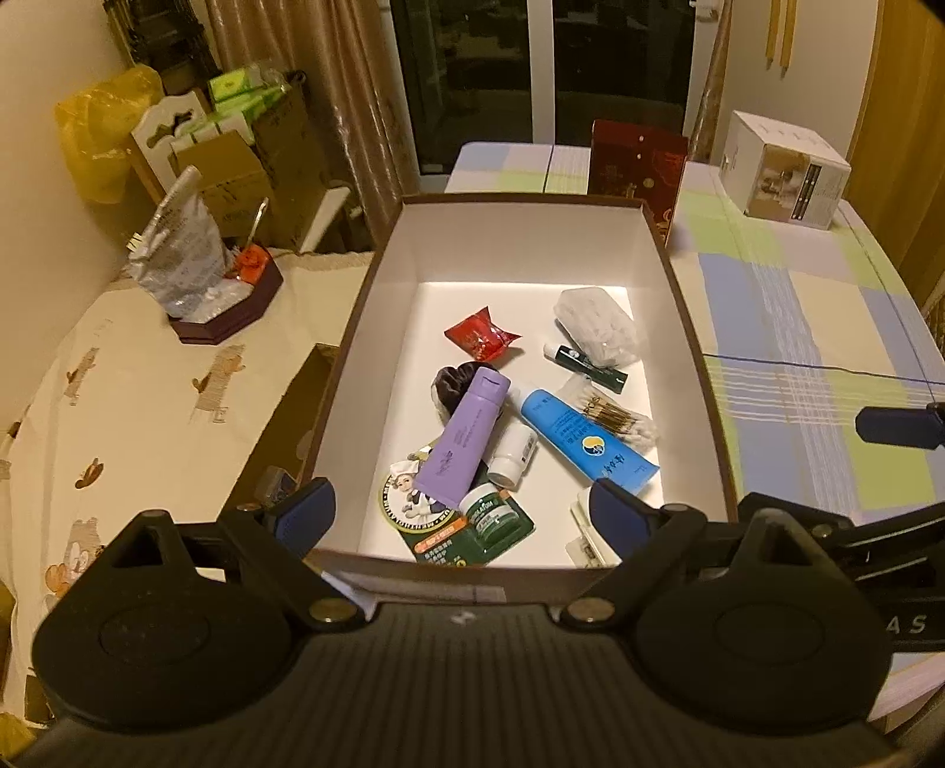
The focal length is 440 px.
> With scissors working up from the picture's bottom, which of the red packet located at x=482, y=335 or the green jar do they reach first?
the green jar
> If this photo were printed as a transparency, would the brown box located at x=674, y=295 appear on the right or left when viewed face-up?
right
